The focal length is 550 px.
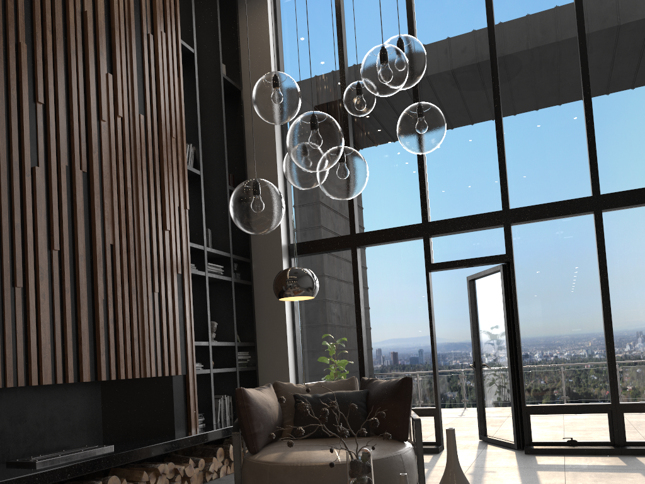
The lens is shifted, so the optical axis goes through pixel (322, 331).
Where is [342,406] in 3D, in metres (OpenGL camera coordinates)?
(0.16, -0.62, -4.57)

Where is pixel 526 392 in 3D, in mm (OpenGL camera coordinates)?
(2127, -638, -5754)

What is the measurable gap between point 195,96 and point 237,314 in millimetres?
2499

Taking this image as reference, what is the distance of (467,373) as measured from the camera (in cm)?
2318

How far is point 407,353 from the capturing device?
247 inches

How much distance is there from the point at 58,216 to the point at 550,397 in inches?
190

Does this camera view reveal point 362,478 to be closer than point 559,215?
Yes

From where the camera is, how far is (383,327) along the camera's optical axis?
21.0ft

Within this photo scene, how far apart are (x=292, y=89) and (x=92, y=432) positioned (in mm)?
3425

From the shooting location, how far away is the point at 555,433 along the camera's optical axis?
18.4 feet

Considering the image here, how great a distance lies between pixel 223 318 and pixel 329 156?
4.37 meters

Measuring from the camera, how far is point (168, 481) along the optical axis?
15.2 ft

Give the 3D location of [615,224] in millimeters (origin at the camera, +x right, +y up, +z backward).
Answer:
(2907, 1062, -5466)

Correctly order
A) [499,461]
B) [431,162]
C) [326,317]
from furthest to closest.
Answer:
[326,317] → [431,162] → [499,461]

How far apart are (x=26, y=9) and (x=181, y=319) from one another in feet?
8.65

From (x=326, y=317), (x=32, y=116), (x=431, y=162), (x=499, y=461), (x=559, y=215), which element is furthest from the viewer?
(x=326, y=317)

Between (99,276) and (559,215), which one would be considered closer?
(99,276)

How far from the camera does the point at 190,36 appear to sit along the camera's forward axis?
6040mm

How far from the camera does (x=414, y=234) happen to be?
616 cm

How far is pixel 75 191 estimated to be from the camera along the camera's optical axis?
4126mm

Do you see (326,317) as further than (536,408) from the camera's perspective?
Yes

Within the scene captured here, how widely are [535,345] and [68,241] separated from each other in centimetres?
449

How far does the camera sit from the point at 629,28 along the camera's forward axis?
5.46 metres
